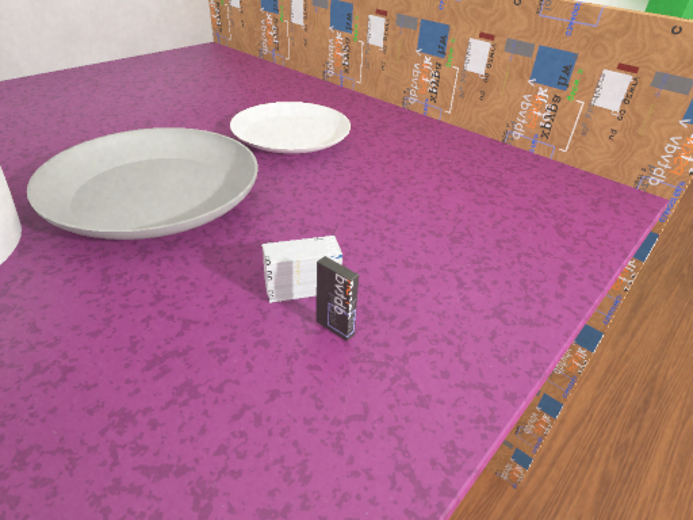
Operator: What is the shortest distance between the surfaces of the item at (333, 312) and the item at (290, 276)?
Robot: Around 29 millimeters.
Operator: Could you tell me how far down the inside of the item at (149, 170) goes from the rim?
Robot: Around 31 millimeters.
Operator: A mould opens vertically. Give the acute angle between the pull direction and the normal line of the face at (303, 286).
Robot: Around 90 degrees.
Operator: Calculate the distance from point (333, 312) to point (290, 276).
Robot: Around 60 millimeters.
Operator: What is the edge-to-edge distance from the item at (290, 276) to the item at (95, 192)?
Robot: Around 96 millimeters.
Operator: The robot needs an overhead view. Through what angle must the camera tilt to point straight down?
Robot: Around 52 degrees.
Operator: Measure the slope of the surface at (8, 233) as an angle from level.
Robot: Around 85 degrees.
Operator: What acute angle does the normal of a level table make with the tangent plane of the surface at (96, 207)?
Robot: Around 90 degrees.
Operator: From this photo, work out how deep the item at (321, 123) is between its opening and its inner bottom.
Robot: Around 16 millimeters.
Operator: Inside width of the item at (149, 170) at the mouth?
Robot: Around 257 millimeters.
